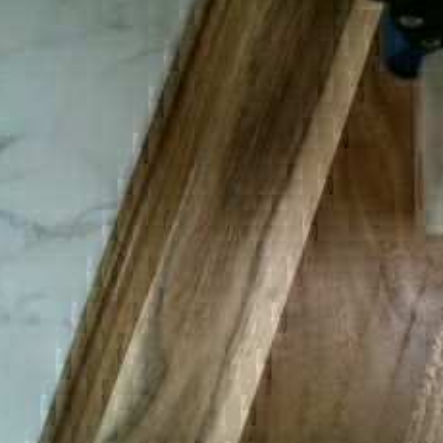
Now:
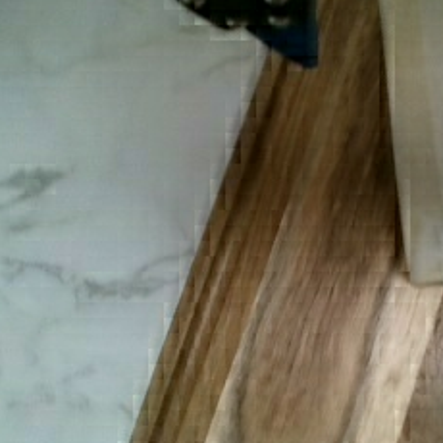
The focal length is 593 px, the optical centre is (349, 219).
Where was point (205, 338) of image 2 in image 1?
[130, 266]
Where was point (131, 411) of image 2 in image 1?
[71, 325]
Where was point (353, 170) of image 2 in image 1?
[244, 140]
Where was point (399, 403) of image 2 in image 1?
[275, 310]
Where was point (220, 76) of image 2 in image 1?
[142, 63]
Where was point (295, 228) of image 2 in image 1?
[200, 183]
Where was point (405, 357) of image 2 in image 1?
[280, 278]
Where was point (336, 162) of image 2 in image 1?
[231, 134]
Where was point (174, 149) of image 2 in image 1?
[105, 121]
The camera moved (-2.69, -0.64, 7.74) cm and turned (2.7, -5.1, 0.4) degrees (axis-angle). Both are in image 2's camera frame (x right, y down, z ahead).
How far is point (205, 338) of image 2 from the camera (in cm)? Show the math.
Match in image 1: (130, 266)
Lens distortion: small
Corrected for the turn = (130, 266) rotated by (-2.7, 5.1, -0.4) degrees = (188, 294)
Disparity in y = 294 - 338 = -44 px
Pixels from centre = 294 - 219 = 75 px
Depth = (focal length × move down - pixels from centre × move ahead) / disparity = (593 × (-0.64) - 75 × 7.74) / (-44) = (-379.52 - 580.5) / (-44) = -960.02 / (-44) = 21.8 cm
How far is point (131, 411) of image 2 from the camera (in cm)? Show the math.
Match in image 1: (71, 325)
Lens distortion: small
Corrected for the turn = (71, 325) rotated by (-2.7, 5.1, -0.4) degrees = (132, 351)
Disparity in y = 351 - 411 = -60 px
Pixels from centre = 351 - 219 = 132 px
Depth = (focal length × move down - pixels from centre × move ahead) / disparity = (593 × (-0.64) - 132 × 7.74) / (-60) = (-379.52 - 1021.68) / (-60) = -1401.2 / (-60) = 23.4 cm
